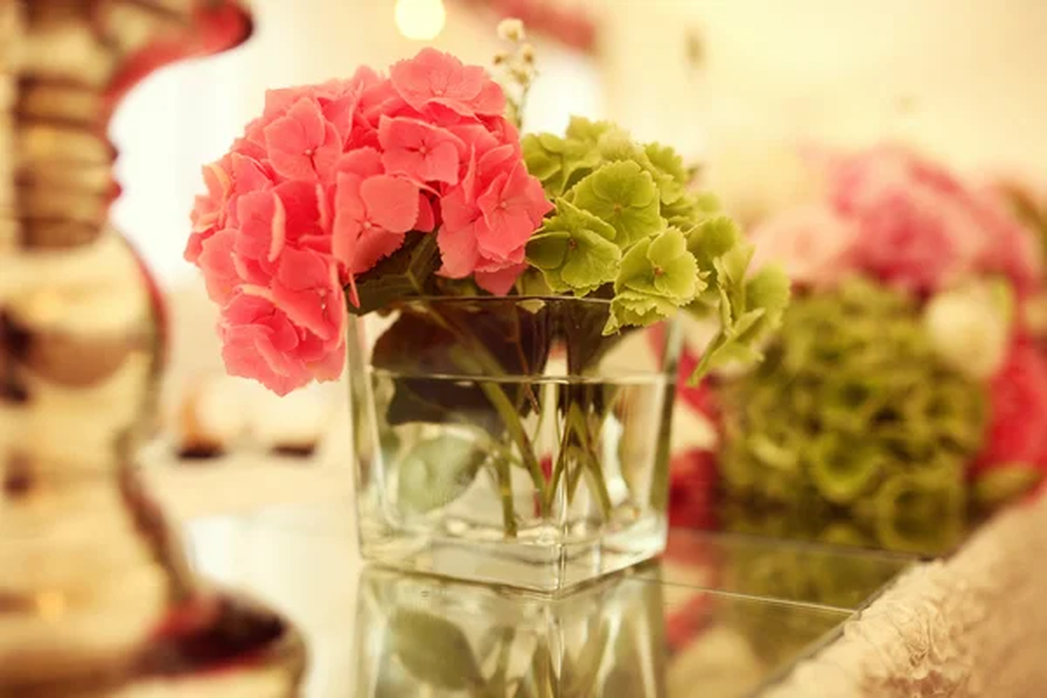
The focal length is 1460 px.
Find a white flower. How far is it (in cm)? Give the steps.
Pixel: (971, 327)
Opposite edges: (965, 287), (978, 377)
Size in pixels = √((978 − 965)² + (377 − 287)²) = 91 px
Real size ≈ 5.0 cm
Depth = focal length × real size / size in pixels = 1460 × 5.0 / 91 = 80.2 cm
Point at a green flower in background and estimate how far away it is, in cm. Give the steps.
Pixel: (854, 423)
Opposite edges: (756, 280), (962, 510)
Size in pixels = √((962 − 756)² + (510 − 280)²) = 309 px
Real size ≈ 16.8 cm
Depth = focal length × real size / size in pixels = 1460 × 16.8 / 309 = 79.4 cm
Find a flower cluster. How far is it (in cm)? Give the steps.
Pixel: (356, 206)
Opposite edges: (213, 297), (503, 109)
Size in pixels = √((503 − 213)² + (297 − 109)²) = 346 px
Real size ≈ 11.8 cm
Depth = focal length × real size / size in pixels = 1460 × 11.8 / 346 = 49.8 cm
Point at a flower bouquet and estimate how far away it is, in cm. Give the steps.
Pixel: (475, 306)
Opposite edges: (266, 107), (663, 494)
Size in pixels = √((663 − 266)² + (494 − 107)²) = 554 px
Real size ≈ 20.6 cm
Depth = focal length × real size / size in pixels = 1460 × 20.6 / 554 = 54.3 cm
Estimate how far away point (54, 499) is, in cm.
50.6
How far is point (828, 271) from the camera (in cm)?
82.5
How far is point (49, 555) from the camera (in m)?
0.50
